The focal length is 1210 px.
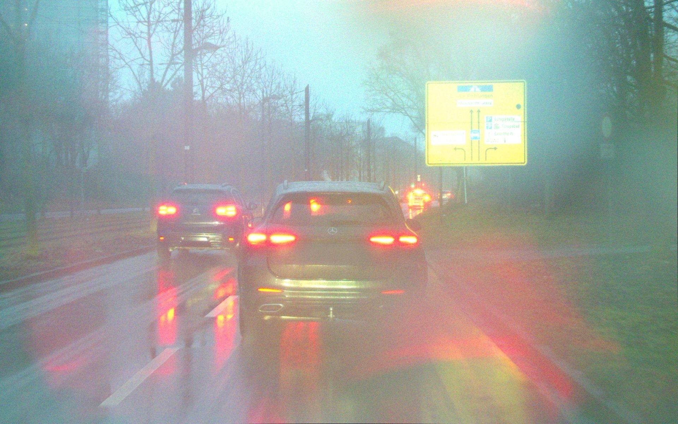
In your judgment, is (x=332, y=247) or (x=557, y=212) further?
(x=557, y=212)

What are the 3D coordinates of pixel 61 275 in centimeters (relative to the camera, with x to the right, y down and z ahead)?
(-459, 111, 2016)

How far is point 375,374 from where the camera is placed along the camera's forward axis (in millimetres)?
10920

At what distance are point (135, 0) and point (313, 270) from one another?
1005 inches

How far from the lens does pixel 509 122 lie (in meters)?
42.0

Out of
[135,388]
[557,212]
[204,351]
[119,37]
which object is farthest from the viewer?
[557,212]

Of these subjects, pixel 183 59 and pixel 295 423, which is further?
pixel 183 59

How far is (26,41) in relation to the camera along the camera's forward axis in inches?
897

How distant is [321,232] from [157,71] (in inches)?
979

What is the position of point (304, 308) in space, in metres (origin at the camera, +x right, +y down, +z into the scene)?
(-0.29, 0.91, 10.98)

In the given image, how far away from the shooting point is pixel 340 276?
11.0 m

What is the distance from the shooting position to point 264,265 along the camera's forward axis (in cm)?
1104

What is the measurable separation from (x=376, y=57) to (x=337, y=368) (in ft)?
105

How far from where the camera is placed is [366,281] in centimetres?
1101

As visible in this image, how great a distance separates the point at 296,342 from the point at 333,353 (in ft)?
1.16

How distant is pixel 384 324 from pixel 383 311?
12 cm

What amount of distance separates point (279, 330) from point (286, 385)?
497 millimetres

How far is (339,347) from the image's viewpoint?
10994 millimetres

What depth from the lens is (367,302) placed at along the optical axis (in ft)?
36.0

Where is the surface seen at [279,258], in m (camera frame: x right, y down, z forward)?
(-0.52, 0.46, 11.03)

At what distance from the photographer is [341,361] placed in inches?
432

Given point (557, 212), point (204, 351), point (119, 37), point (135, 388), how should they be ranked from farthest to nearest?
1. point (557, 212)
2. point (119, 37)
3. point (204, 351)
4. point (135, 388)

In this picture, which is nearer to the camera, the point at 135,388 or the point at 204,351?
the point at 135,388
